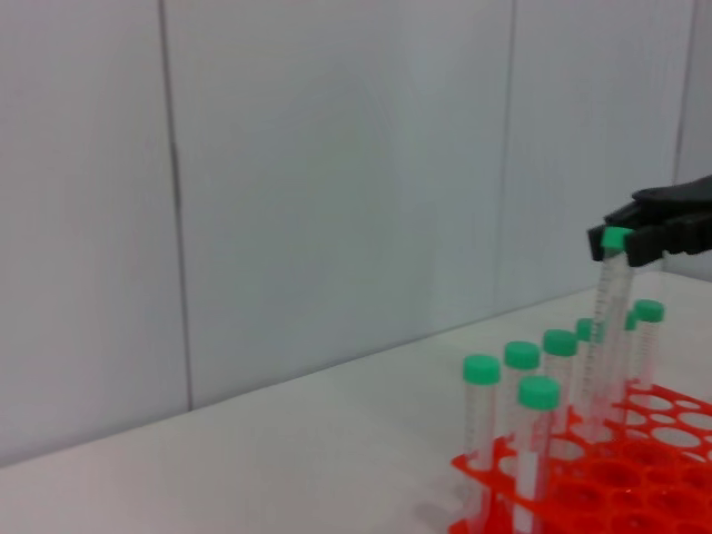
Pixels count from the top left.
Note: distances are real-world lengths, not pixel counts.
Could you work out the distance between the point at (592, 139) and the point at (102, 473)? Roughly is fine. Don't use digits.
Twenty-six inches
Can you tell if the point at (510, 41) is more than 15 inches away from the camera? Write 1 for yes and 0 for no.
1
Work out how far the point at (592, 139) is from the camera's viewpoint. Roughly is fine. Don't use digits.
Thirty-three inches
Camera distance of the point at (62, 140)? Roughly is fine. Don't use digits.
Eighteen inches
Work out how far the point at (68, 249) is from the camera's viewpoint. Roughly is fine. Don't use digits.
Nineteen inches
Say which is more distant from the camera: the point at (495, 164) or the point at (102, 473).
The point at (495, 164)
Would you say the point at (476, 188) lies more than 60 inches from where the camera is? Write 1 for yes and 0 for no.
0
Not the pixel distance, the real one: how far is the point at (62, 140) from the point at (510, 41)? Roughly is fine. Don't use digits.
Eighteen inches
